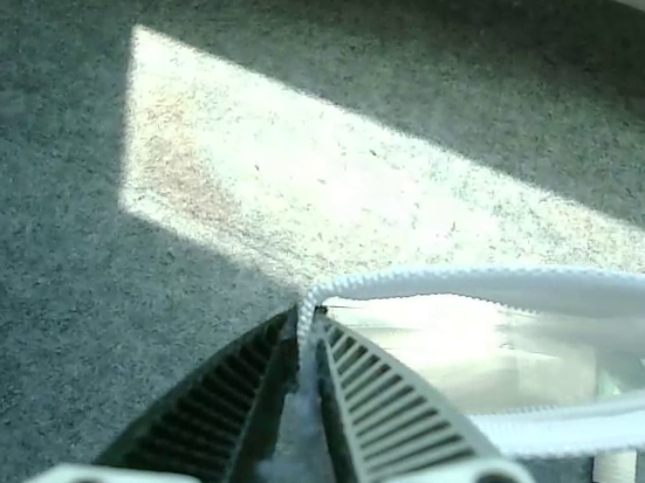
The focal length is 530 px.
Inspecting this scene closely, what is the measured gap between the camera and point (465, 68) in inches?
13.21

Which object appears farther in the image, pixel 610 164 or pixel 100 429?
pixel 610 164

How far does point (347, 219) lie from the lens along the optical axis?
30.1 centimetres

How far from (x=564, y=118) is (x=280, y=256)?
19.5cm

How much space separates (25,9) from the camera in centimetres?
33.0

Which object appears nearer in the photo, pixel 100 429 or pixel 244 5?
pixel 100 429

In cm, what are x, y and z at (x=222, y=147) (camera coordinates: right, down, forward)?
(-5.8, -5.5, 31.1)

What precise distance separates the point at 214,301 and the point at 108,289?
57 millimetres

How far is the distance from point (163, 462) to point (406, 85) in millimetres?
290

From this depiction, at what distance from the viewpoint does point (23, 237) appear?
0.287m

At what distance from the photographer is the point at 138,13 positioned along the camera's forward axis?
0.335 m

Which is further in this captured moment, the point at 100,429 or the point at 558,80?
the point at 558,80

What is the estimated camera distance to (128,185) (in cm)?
30.0

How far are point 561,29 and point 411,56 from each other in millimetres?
101

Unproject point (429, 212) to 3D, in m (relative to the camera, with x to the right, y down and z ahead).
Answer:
(0.062, -0.017, 0.306)

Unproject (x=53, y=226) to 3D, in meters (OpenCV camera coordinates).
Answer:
(-0.147, -0.008, 0.290)

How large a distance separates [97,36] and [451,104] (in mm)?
220

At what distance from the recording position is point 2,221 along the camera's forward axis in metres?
0.289

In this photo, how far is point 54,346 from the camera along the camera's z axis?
0.271 m

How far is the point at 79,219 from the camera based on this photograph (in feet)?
0.956

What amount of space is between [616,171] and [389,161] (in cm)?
13.7
